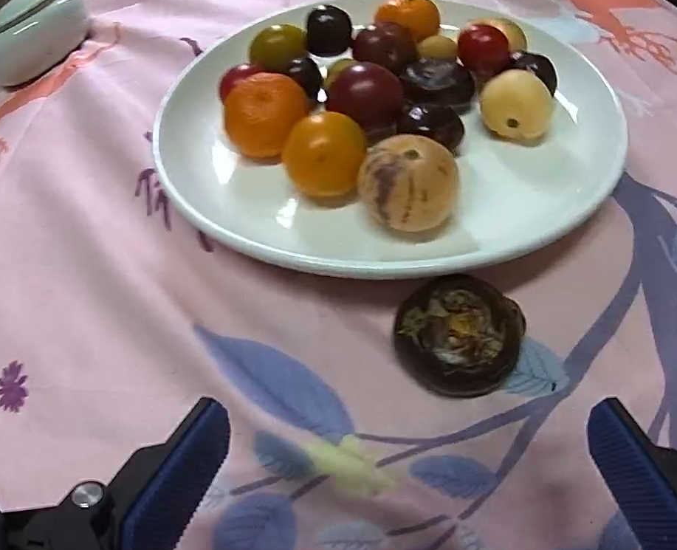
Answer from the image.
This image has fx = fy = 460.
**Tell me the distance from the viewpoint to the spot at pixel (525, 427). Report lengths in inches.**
roughly 5.8 in

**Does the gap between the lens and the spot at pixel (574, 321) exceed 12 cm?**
yes

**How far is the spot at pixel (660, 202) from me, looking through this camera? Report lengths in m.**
roughly 0.194 m

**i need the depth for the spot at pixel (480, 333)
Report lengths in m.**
roughly 0.147 m

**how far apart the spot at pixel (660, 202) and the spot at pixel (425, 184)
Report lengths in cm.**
roughly 13.8 cm

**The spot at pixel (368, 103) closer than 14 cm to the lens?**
no

